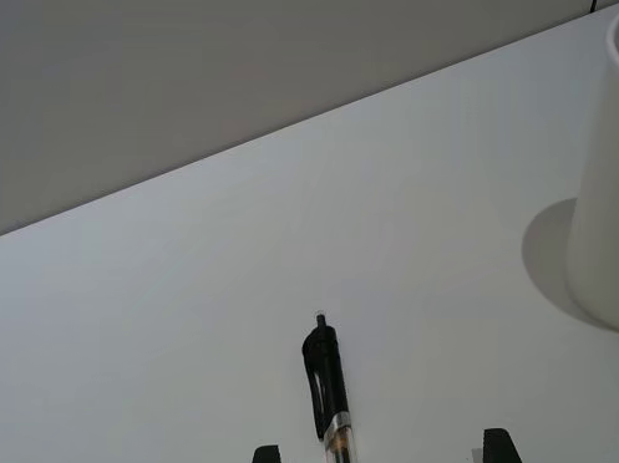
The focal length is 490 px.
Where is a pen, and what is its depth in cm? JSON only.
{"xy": [320, 347], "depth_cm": 21.7}
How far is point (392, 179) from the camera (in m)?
0.299
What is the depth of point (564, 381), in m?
0.214
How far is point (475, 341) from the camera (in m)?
0.229
